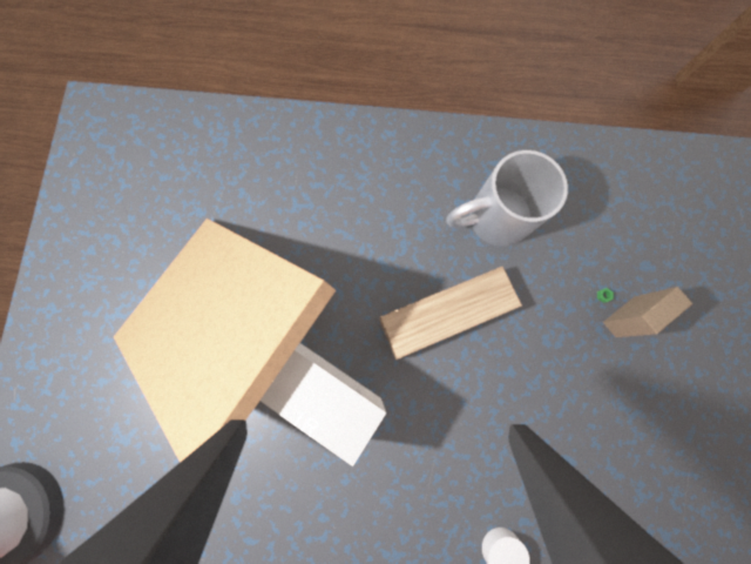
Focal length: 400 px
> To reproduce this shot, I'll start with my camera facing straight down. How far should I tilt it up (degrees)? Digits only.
11
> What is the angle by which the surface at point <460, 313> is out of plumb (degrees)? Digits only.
90
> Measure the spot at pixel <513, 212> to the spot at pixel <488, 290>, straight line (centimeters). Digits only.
10.1
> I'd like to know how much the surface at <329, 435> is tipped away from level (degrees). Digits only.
0
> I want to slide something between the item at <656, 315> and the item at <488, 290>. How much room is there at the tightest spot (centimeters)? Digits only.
9.5
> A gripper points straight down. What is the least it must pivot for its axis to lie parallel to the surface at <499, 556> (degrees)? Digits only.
90
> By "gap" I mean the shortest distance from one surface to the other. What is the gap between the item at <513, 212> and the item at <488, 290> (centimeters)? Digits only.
2.9
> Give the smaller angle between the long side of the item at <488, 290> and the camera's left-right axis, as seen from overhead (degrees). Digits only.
23
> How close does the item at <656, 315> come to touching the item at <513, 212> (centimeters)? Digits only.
11.8
